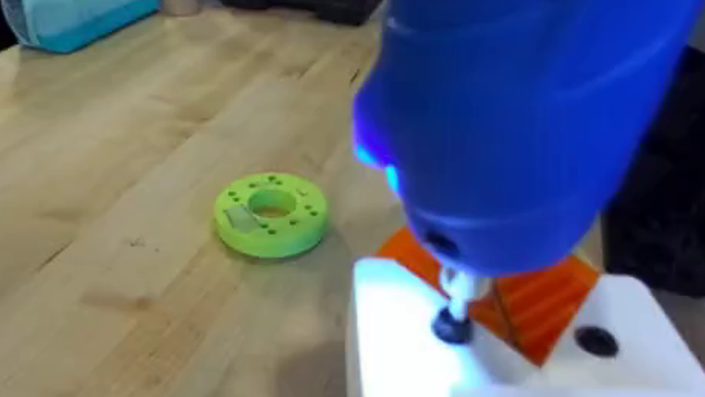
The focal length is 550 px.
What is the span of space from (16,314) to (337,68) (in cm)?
46.8

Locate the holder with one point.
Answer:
(534, 385)

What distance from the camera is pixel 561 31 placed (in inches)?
3.63

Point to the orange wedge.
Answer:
[540, 299]

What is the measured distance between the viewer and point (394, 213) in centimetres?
45.8

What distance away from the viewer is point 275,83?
0.649 m

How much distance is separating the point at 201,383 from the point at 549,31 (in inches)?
11.32

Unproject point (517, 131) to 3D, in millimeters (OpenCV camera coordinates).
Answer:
(32, -13, 105)

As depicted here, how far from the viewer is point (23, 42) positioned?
66.0 cm

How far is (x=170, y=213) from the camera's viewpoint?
0.439 metres

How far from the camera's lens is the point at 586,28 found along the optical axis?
0.092 meters

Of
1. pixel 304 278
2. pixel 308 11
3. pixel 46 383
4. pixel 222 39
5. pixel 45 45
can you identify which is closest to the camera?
pixel 46 383

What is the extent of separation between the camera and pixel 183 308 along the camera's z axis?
35.9 cm

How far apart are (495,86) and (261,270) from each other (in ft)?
1.034

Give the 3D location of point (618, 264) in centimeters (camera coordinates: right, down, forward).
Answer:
(19.6, 4.9, 40.2)

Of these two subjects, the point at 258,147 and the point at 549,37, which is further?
the point at 258,147

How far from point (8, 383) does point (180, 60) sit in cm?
47.4

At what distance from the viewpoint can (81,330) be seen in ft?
1.115

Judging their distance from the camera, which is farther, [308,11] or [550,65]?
[308,11]
